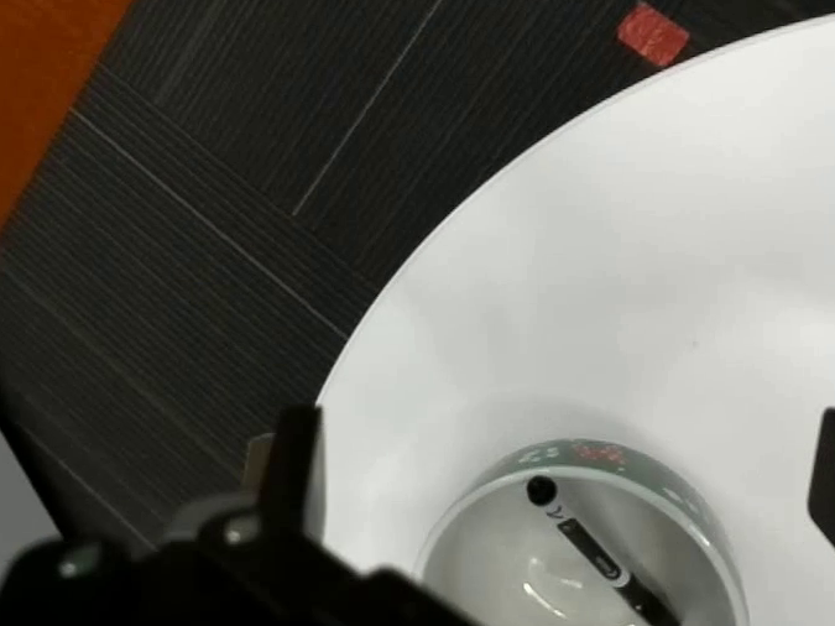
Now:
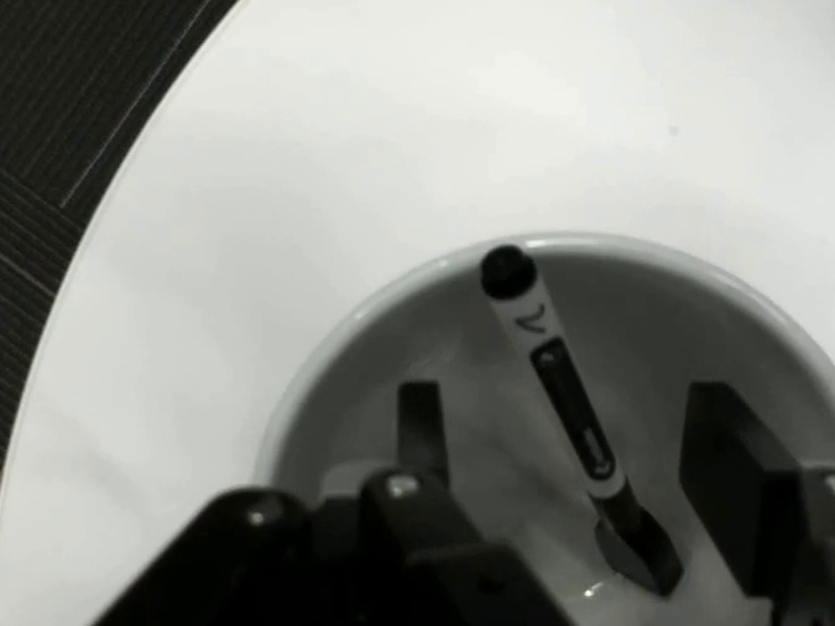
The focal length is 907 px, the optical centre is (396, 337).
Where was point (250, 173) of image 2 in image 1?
[425, 354]
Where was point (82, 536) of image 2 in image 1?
hidden
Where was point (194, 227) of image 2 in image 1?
[391, 384]
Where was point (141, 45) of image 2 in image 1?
[359, 78]
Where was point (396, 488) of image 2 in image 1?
on the gripper
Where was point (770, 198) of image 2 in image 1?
[758, 390]
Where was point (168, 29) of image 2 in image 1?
[382, 63]
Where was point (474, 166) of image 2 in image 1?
[564, 357]
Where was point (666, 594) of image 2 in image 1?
out of view
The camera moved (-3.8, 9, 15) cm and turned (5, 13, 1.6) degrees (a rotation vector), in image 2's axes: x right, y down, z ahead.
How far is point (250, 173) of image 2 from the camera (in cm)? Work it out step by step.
In image 1: (425, 354)
Lens distortion: small
With the camera's turn undone = (425, 354) rotated by (-5, -13, -1.6) degrees = (218, 437)
Disparity in y = 437 - 173 = 264 px
Pixels from centre = 437 - 337 = 100 px
Depth = (focal length * move down - pixels from centre * move ahead) / disparity = (907 * 9 - 100 * 15) / 264 = (8163 - 1500) / 264 = 6663 / 264 = 25.2 cm
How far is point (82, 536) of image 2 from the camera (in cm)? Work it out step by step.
In image 1: hidden, so can't triangulate
Depth: about 26.4 cm
